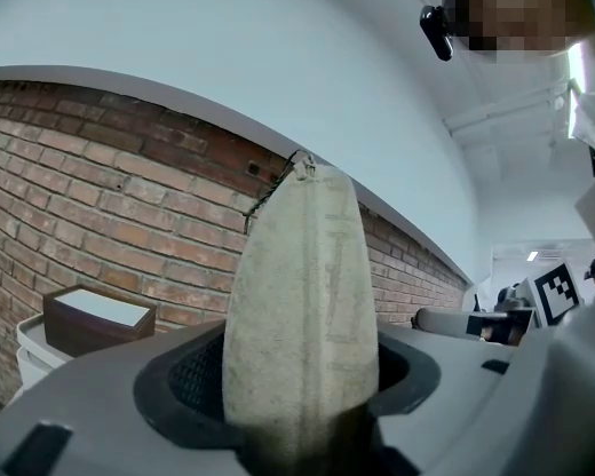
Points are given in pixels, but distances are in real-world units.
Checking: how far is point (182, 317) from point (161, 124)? About 55.5 centimetres.
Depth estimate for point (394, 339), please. About 7.2 centimetres.
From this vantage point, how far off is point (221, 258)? About 45.3 centimetres.
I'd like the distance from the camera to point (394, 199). About 62.4 centimetres.
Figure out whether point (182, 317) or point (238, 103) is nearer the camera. Point (238, 103).
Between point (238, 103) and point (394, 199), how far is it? About 61.6 centimetres.
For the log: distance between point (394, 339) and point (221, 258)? About 46.0 centimetres.
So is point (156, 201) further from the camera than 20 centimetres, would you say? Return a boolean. True
